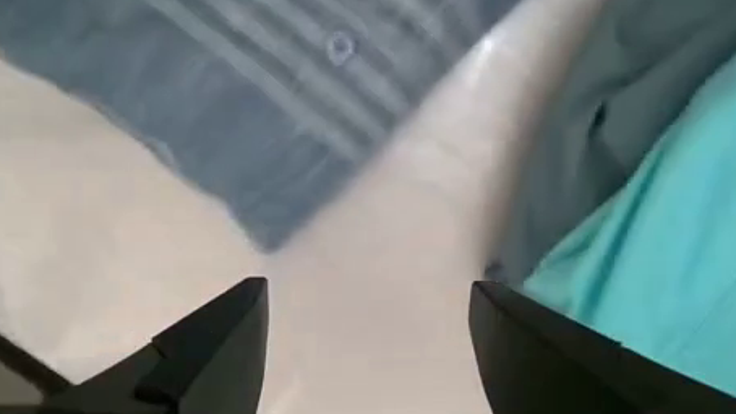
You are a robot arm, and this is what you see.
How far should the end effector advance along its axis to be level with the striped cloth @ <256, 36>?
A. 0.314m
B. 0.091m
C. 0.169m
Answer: C
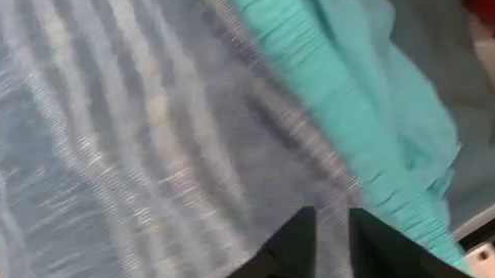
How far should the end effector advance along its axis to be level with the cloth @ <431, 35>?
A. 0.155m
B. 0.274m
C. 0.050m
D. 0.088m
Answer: A
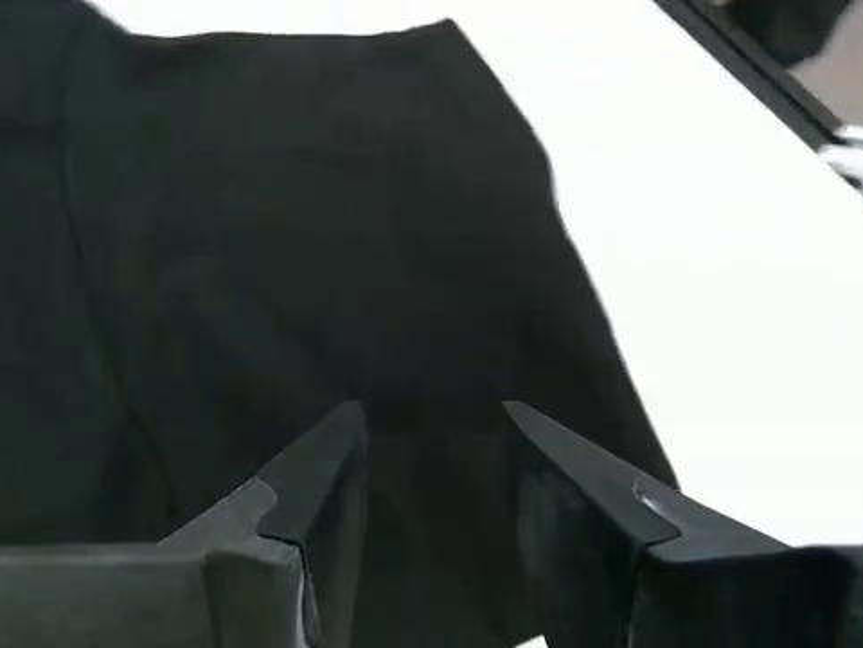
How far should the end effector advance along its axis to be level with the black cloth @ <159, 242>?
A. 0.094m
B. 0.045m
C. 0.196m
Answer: A
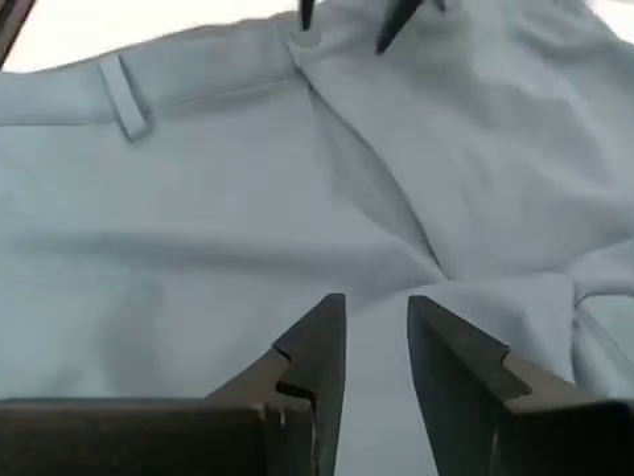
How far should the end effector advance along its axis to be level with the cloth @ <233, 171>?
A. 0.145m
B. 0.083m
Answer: A
